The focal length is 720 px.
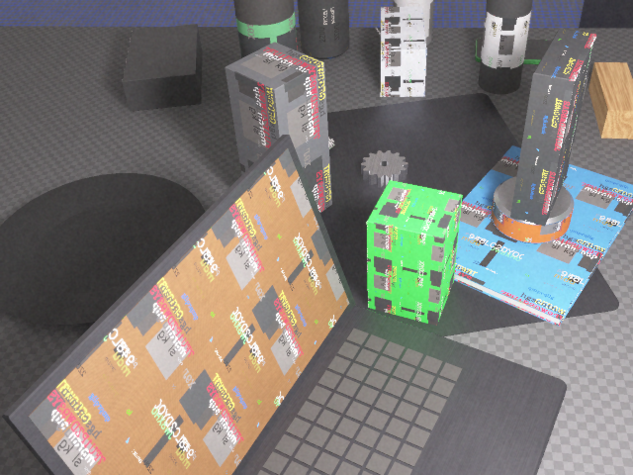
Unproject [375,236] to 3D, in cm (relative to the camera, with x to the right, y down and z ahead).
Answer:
(5.5, -0.1, 66.7)

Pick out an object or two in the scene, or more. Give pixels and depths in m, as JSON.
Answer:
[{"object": "gear", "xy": [384, 168], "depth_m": 0.887}, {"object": "box", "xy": [551, 124], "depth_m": 0.670}, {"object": "plate", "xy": [88, 244], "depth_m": 0.831}]

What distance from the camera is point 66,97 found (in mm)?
1095

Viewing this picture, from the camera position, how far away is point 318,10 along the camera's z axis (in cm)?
107.7

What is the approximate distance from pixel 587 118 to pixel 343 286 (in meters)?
0.479

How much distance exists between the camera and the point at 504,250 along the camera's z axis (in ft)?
2.539

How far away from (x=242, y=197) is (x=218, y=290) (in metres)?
0.078

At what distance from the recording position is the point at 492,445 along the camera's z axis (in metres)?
0.599

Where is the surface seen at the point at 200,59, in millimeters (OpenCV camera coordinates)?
(-182, -278, 1124)

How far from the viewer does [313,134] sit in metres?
0.777

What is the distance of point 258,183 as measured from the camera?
23.39 inches

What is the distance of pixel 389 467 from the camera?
589 mm

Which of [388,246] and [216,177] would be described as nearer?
[388,246]

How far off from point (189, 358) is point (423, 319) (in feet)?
0.881

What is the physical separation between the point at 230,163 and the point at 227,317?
406 millimetres

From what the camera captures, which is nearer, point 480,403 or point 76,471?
point 76,471

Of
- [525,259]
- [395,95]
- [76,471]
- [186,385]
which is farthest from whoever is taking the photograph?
[395,95]

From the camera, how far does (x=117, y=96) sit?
1088 mm
